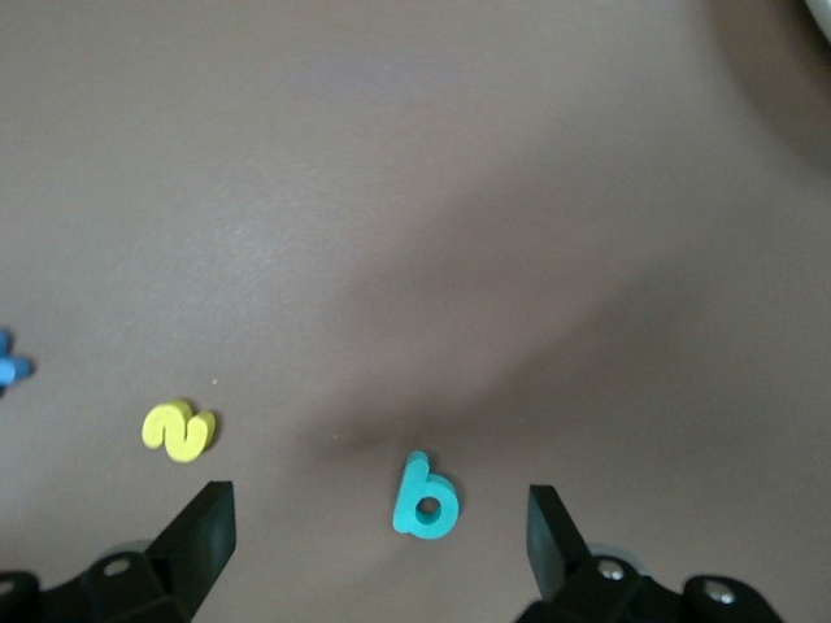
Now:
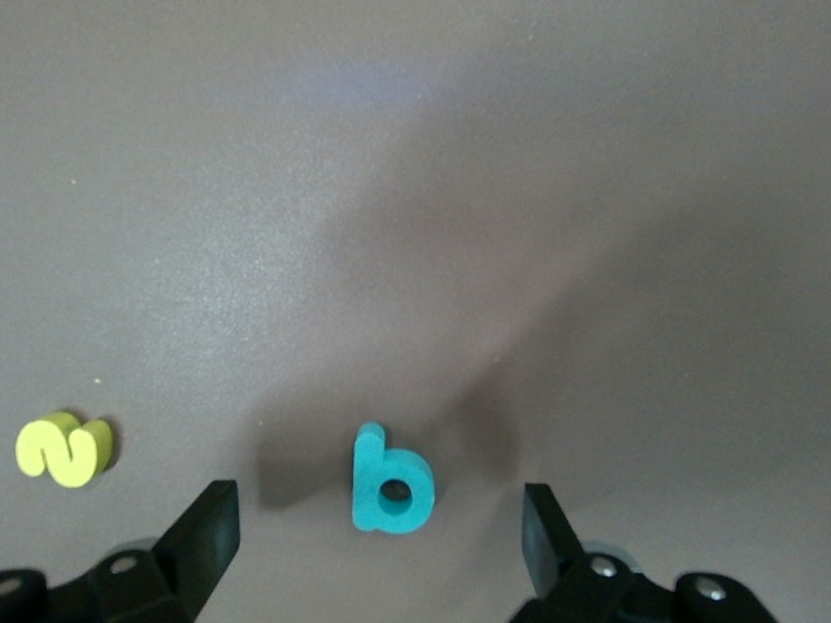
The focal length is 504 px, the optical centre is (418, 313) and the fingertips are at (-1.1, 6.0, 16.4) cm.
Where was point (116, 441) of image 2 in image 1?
[217, 430]
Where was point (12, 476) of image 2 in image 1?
[136, 445]
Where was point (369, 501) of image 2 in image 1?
[408, 510]
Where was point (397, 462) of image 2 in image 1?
[435, 485]
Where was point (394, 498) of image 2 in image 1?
[425, 511]
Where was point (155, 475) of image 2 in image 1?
[244, 461]
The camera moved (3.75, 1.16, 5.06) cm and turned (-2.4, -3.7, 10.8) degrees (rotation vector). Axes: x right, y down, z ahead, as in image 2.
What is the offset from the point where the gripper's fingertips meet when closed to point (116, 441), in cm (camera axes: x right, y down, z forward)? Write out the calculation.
Same point in image 1: (217, 430)
Lens distortion: small
Without the rotation = (217, 430) rotated by (2.4, 3.7, -10.8) degrees = (278, 437)
Shift in x = 278 - 116 = 162 px
Pixels from centre = 278 - 418 = -140 px
Depth = (focal length × move right - pixels from centre × move ahead) / shift = (504 × 3.75 - (-140) × 5.06) / 162 = (1890 - (-708.4)) / 162 = 2598.4 / 162 = 16.0 cm
Right of the camera = (x - centre x) × depth / focal length = (116 - 418) × 16.0 / 504 = -9.6 cm
Down from the camera = (y - centre y) × depth / focal length = (441 - 313) × 16.0 / 504 = 4.1 cm
From the fingertips = (right, down, depth) - fingertips = (-9.6, 4.1, 16.0) - (-1.1, 6.0, 16.4) = (-8.5, -1.9, -0.4) cm
Would the fingertips close on that exact spot? no
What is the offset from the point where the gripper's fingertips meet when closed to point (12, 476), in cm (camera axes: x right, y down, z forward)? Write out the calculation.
Same point in image 1: (136, 445)
Lens distortion: small
Without the rotation = (136, 445) rotated by (2.4, 3.7, -10.8) degrees = (206, 464)
Shift in x = 206 - 12 = 194 px
Pixels from centre = 206 - 418 = -212 px
Depth = (focal length × move right - pixels from centre × move ahead) / shift = (504 × 3.75 - (-212) × 5.06) / 194 = (1890 - (-1072.72)) / 194 = 2962.72 / 194 = 15.3 cm
Right of the camera ≈ -12.5 cm
Down from the camera ≈ 5.0 cm
From the fingertips = (right, down, depth) - fingertips = (-12.5, 5.0, 15.3) - (-1.1, 6.0, 16.4) = (-11.4, -1.0, -1.1) cm
Would the fingertips close on that exact spot? no
